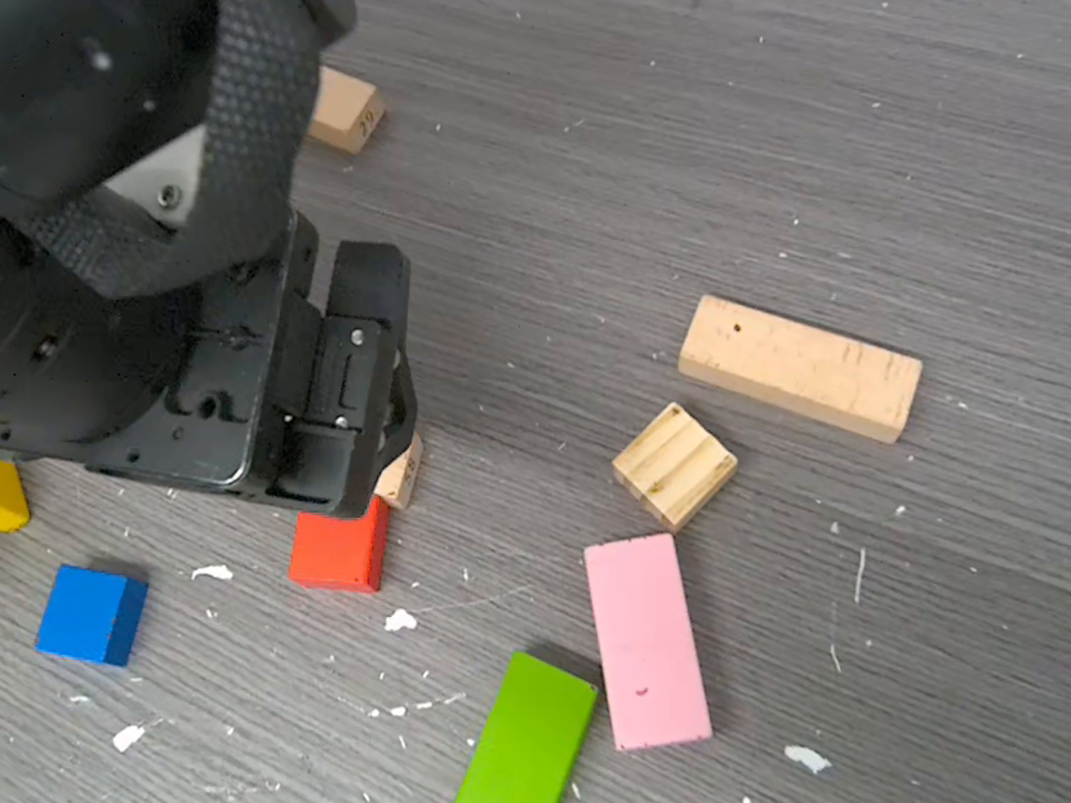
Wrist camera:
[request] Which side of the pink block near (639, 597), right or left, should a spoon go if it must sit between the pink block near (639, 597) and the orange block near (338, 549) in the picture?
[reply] left
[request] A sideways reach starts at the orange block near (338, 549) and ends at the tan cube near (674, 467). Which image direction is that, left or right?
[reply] right
